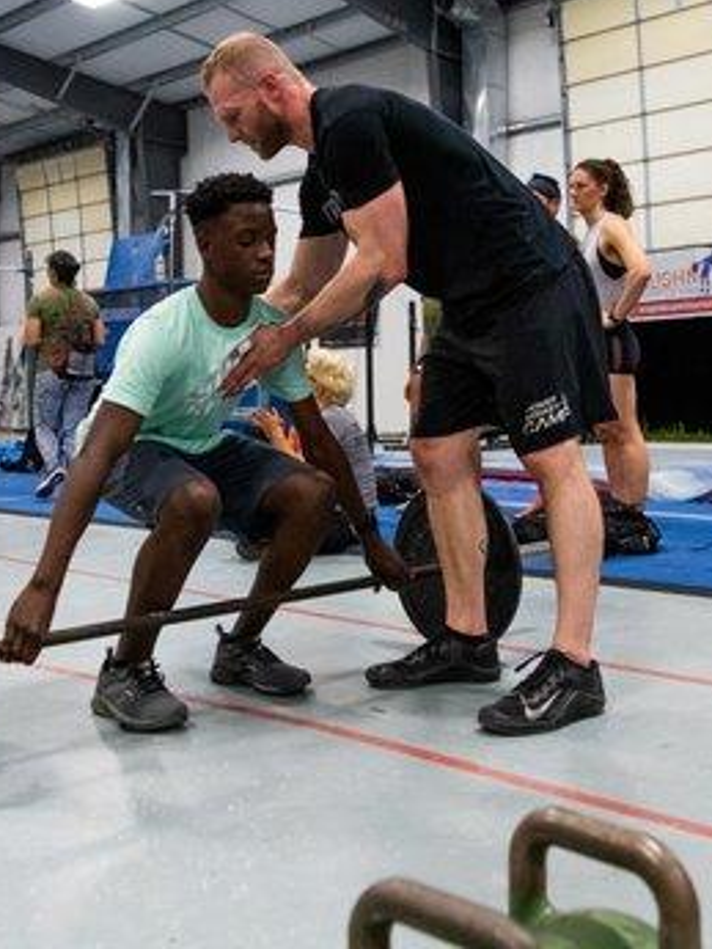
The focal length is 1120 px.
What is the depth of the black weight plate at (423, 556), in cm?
224.7
